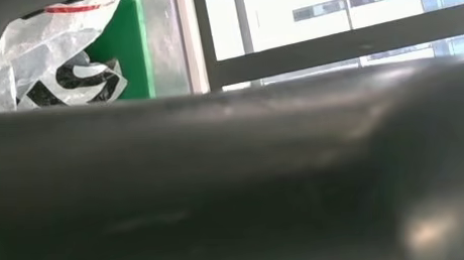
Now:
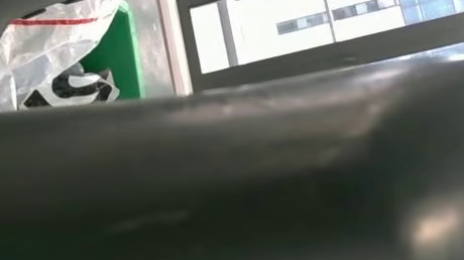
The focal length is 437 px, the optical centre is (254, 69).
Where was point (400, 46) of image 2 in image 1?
[418, 35]
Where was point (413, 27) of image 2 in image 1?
[431, 15]
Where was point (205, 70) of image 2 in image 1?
[220, 57]
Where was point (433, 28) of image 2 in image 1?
[452, 16]
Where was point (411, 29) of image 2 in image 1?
[429, 17]
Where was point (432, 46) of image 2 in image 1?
[451, 34]
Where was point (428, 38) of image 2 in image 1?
[447, 26]
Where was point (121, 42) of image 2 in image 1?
[128, 31]
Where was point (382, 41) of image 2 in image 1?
[400, 29]
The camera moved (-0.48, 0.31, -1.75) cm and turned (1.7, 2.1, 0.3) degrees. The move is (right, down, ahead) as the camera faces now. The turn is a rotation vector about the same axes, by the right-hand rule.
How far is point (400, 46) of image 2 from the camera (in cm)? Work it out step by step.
In image 1: (418, 35)
Lens distortion: small
Without the rotation = (418, 35) rotated by (-1.7, -2.1, -0.3) degrees = (400, 48)
Disparity in y = 48 - 46 = 2 px, too small to triangulate
Depth by eye ~ 236.3 cm
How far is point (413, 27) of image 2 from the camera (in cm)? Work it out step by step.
In image 1: (431, 15)
Lens distortion: small
Without the rotation = (431, 15) rotated by (-1.7, -2.1, -0.3) degrees = (412, 28)
Disparity in x = 412 - 413 = -1 px, too small to triangulate
Depth by eye ~ 235.1 cm
